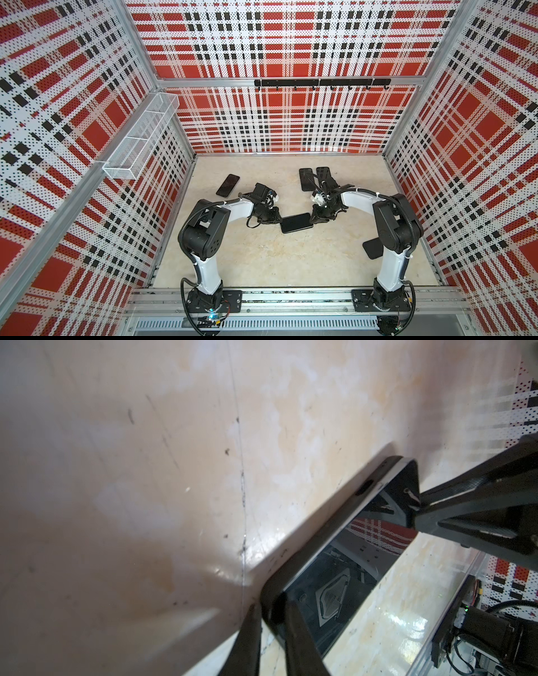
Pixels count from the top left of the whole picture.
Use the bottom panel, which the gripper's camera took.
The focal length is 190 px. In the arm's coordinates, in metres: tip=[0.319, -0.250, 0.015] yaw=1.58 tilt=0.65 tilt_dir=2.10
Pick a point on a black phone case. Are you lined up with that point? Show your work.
Black phone case: pixel (320, 540)
Spot straight below the gripper: (270, 614)
Offset right in the image ≈ 0.034 m
Offset up in the image ≈ 0.030 m
Image right, in the arm's axes = (cos(yaw), sin(yaw)) = (cos(1.58), sin(1.58)) = (-0.009, 1.000)
Image up, in the arm's axes = (-sin(yaw), cos(yaw)) = (-1.000, -0.009)
Move = offset right × image right + offset up × image up = 0.034 × (-0.009, 1.000) + 0.030 × (-1.000, -0.009) = (-0.030, 0.034) m
New position = tip + move = (0.319, -0.250) + (-0.030, 0.034) = (0.289, -0.216) m
Length of the move = √((-0.030)² + 0.034²) = 0.045 m
Lined up (within 0.02 m)? 0.045 ≥ 0.02, so no
